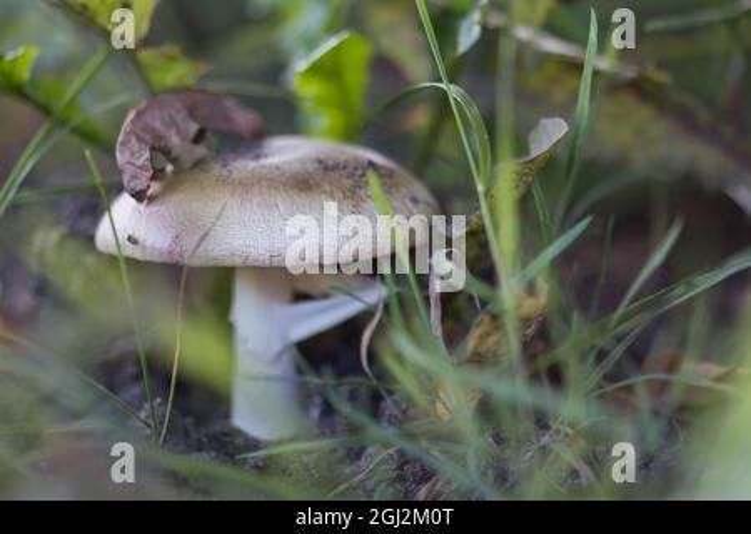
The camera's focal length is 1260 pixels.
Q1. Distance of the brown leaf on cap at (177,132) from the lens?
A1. Approx. 11.7 inches.

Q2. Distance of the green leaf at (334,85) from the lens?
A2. Approx. 13.1 inches.

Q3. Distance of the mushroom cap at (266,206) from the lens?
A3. Approx. 11.0 inches.

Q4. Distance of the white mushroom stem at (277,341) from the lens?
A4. Approx. 12.3 inches.

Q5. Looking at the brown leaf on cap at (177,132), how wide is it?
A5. Approx. 0.7 inches.

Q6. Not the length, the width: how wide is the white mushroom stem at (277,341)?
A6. Approx. 0.7 inches.

